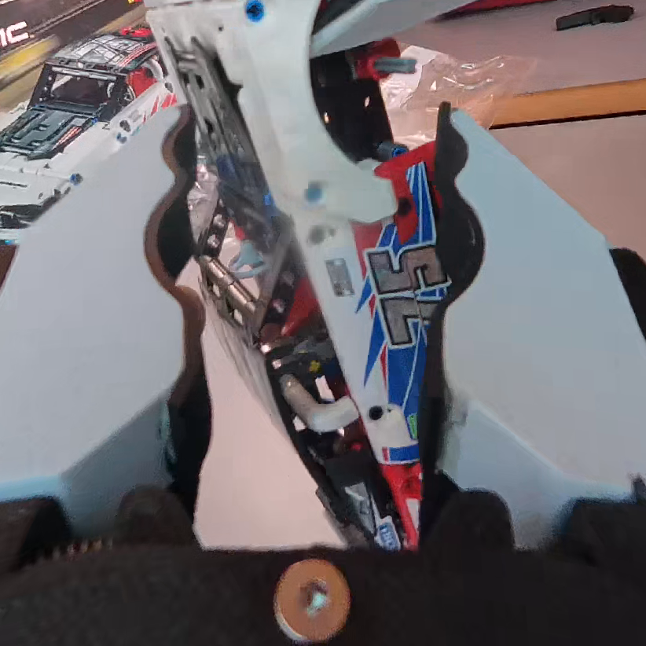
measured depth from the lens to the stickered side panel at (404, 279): 18 centimetres
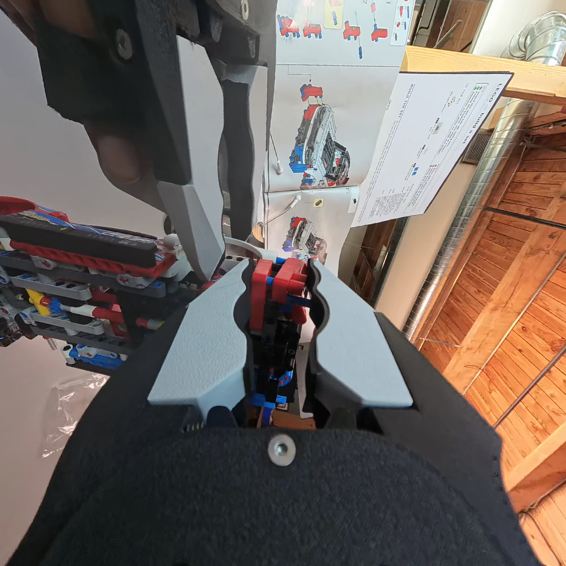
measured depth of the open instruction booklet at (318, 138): 38 centimetres
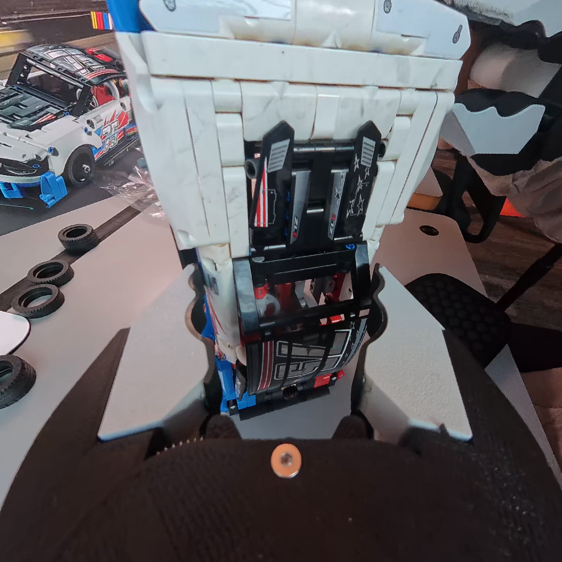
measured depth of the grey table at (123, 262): 37 centimetres
